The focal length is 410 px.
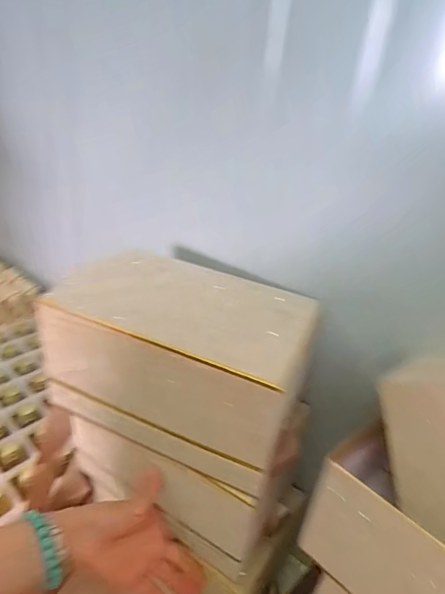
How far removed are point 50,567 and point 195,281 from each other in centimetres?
30.9

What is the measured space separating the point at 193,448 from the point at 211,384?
8.9cm

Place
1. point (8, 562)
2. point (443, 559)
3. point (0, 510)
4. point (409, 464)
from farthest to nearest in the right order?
1. point (0, 510)
2. point (8, 562)
3. point (409, 464)
4. point (443, 559)

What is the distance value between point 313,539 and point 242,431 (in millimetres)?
97

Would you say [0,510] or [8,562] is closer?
[8,562]

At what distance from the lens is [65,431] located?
0.601 meters

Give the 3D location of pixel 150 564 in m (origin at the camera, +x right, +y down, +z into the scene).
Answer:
(-0.077, 0.289, 0.446)

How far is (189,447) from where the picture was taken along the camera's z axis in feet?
1.302

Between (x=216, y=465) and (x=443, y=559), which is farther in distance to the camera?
(x=216, y=465)

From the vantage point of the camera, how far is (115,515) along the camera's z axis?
0.429 m

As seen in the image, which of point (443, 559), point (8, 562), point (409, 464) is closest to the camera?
point (443, 559)

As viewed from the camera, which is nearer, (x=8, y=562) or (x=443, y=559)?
(x=443, y=559)

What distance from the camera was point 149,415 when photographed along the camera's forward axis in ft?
1.305

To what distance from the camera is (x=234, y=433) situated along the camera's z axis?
0.360 m

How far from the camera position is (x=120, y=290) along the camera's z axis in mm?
436

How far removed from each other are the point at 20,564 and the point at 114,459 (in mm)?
130

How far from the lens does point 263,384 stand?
328 millimetres

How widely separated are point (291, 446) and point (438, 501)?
14.1cm

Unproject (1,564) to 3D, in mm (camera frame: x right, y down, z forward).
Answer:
(-200, 242, 374)

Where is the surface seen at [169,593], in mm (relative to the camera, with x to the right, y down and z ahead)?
(-55, 310, 432)

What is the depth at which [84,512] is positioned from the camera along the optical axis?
17.00 inches

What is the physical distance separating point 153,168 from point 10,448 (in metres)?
0.748

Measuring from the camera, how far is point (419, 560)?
0.268m
